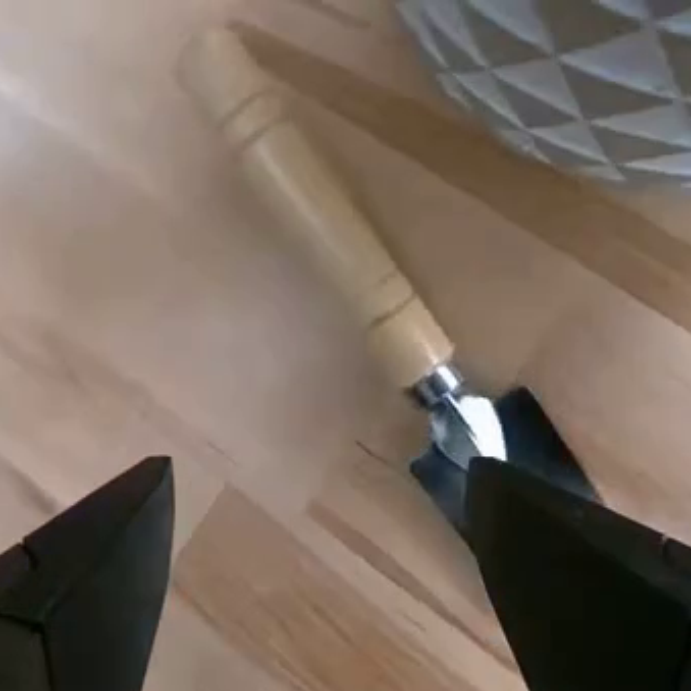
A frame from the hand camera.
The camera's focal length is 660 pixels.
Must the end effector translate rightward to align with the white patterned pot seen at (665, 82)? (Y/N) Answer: Y
